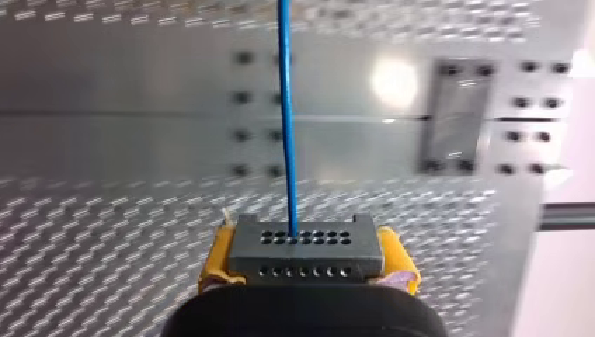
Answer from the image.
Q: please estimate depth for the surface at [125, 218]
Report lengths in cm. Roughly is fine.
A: Approximately 36 centimetres.
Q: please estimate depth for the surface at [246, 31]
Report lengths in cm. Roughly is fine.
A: Approximately 33 centimetres.
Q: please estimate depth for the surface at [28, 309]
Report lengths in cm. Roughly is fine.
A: Approximately 37 centimetres.
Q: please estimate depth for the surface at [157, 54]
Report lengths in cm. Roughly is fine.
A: Approximately 32 centimetres.
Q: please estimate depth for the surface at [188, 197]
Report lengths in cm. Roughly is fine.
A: Approximately 36 centimetres.
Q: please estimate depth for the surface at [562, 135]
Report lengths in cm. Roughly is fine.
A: Approximately 42 centimetres.
